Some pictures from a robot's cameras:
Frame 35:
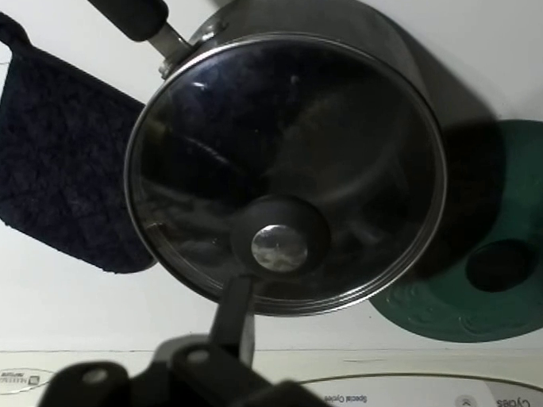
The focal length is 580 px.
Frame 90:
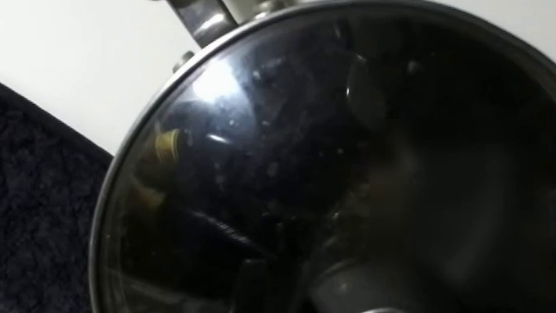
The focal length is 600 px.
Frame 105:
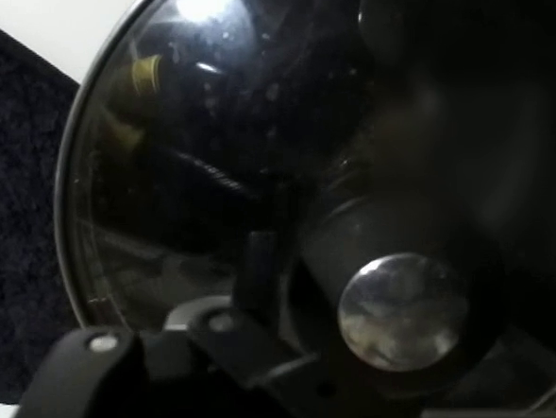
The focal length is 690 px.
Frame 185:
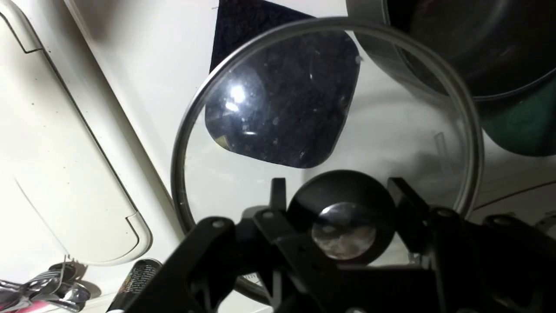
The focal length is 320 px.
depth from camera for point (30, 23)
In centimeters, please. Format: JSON {"result_cm": 30.7}
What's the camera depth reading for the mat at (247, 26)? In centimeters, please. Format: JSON {"result_cm": 32.0}
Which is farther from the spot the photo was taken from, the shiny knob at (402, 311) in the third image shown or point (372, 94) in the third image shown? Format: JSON {"result": "point (372, 94) in the third image shown"}
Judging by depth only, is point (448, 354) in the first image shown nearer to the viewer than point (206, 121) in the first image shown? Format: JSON {"result": false}
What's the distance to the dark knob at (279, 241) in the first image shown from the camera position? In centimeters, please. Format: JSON {"result_cm": 29.6}
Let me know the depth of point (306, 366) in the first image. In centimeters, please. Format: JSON {"result_cm": 58.6}
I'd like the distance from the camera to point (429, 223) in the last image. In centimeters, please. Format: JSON {"result_cm": 11.9}
